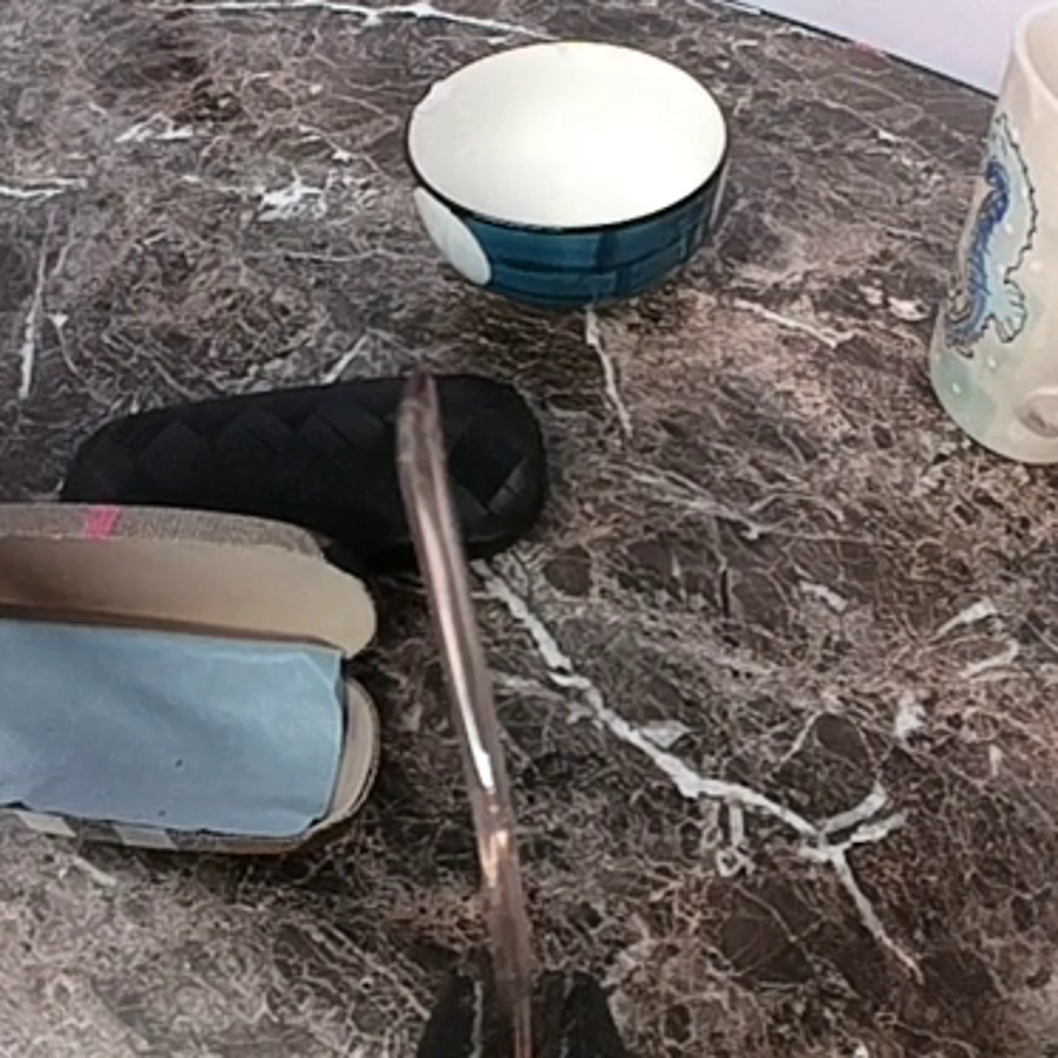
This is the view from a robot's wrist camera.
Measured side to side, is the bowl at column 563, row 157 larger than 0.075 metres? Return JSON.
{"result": true}
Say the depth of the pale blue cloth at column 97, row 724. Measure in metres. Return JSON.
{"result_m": 0.274}
